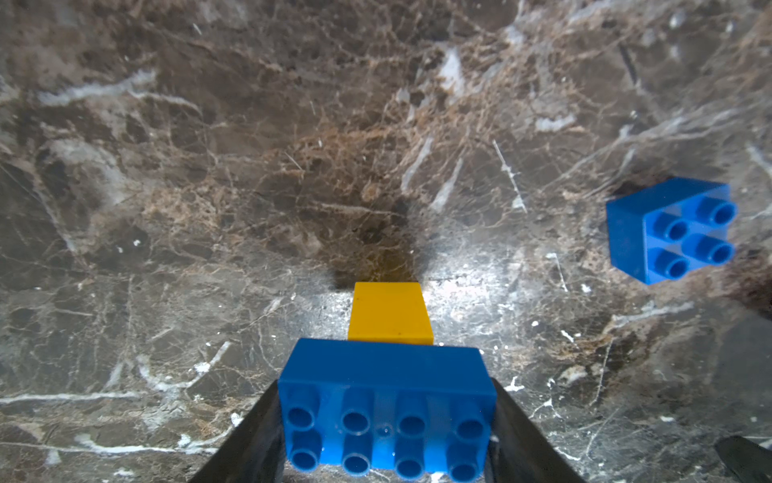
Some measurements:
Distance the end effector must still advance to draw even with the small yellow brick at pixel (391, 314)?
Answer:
approx. 2.3 cm
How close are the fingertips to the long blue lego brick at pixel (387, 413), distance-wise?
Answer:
approx. 1.5 cm
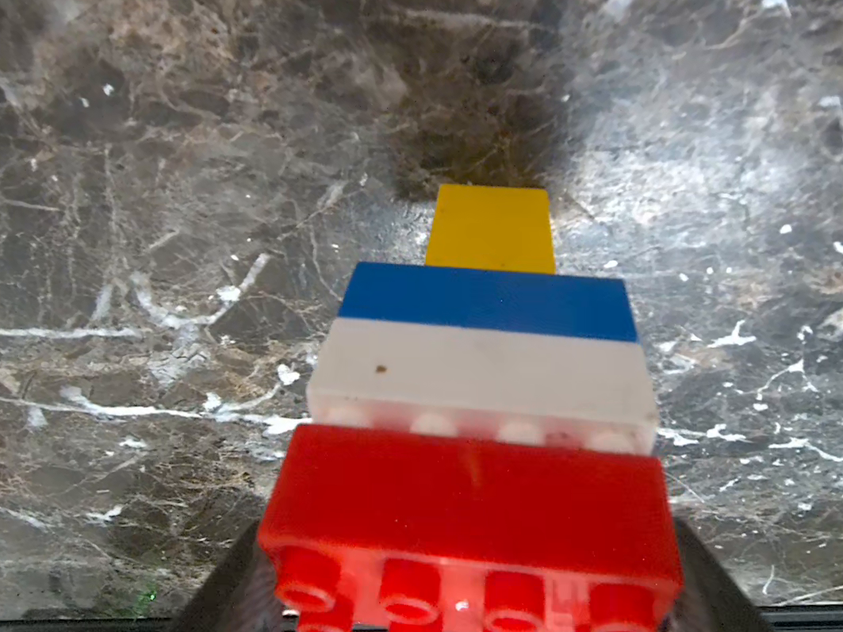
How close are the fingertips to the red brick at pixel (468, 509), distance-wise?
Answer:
approx. 1.8 cm
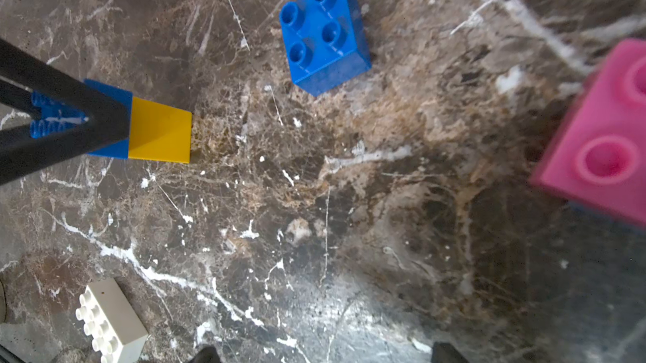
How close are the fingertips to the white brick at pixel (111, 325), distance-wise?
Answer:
approx. 20.9 cm
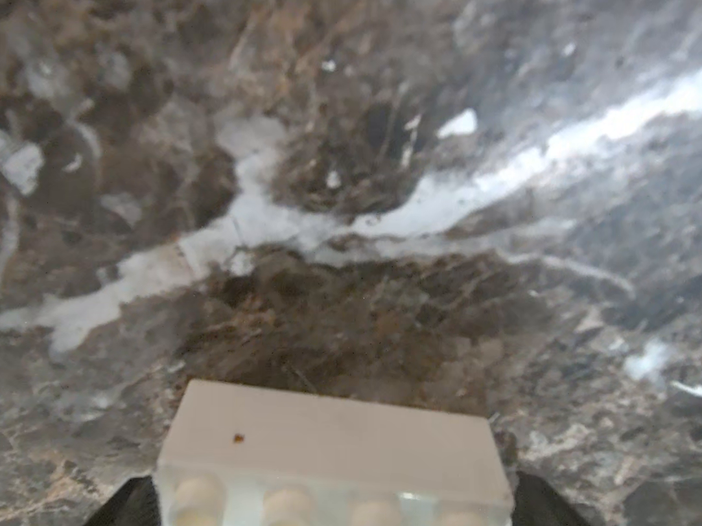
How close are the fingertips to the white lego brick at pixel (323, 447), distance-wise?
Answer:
approx. 2.1 cm
